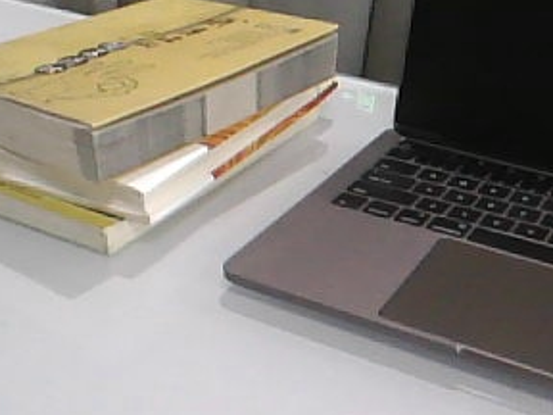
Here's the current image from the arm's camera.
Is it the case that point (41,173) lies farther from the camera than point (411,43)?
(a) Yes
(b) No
(b)
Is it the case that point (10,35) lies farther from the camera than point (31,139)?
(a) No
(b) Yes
(b)
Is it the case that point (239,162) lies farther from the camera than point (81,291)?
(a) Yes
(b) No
(a)
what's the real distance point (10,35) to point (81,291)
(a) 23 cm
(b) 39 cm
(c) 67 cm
(b)
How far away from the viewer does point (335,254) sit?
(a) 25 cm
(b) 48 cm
(b)
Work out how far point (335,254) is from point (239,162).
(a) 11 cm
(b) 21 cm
(a)
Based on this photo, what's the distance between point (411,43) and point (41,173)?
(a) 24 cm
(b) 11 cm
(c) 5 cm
(a)
